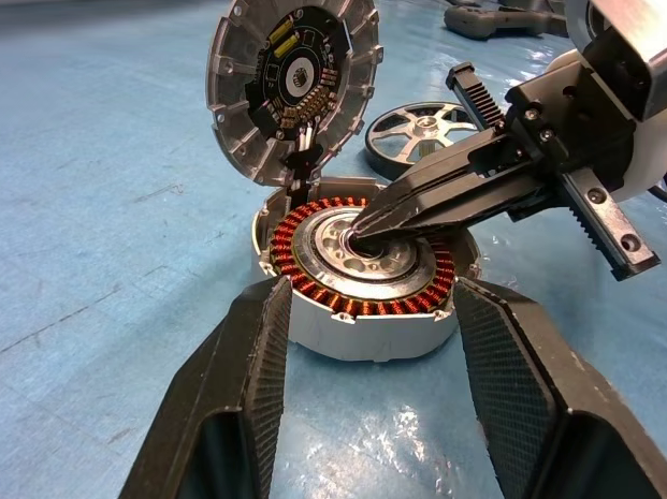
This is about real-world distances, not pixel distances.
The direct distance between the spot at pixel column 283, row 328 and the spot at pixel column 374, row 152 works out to 8.1 inches.
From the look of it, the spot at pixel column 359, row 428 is 5.6 inches from the camera.
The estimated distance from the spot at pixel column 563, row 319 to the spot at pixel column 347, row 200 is 4.6 inches.
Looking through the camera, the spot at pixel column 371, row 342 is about 5.7 inches away.
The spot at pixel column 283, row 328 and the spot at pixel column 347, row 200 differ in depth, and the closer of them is the spot at pixel column 283, row 328.
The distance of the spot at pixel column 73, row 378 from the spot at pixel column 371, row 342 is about 4.0 inches.
